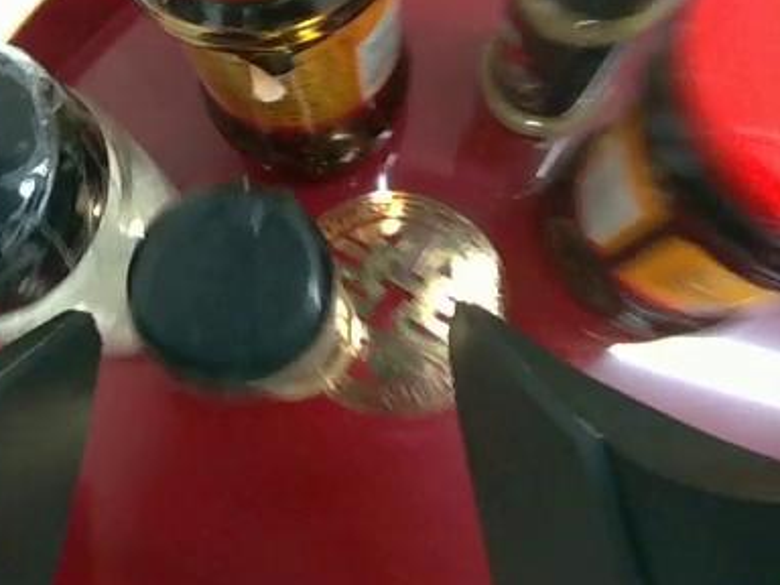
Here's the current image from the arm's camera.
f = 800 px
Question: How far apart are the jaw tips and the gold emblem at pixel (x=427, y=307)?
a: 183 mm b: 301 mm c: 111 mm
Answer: c

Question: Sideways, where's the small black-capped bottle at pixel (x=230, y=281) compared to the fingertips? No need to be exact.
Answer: left by 8 mm

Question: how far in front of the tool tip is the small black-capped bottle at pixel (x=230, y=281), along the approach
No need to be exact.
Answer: 8 mm

